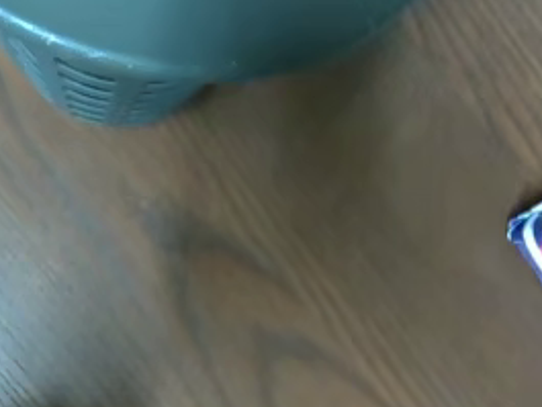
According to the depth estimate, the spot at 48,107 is 15.2 inches from the camera.
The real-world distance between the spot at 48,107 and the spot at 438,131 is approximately 10.1 inches.
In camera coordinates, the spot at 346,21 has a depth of 5.9 inches.
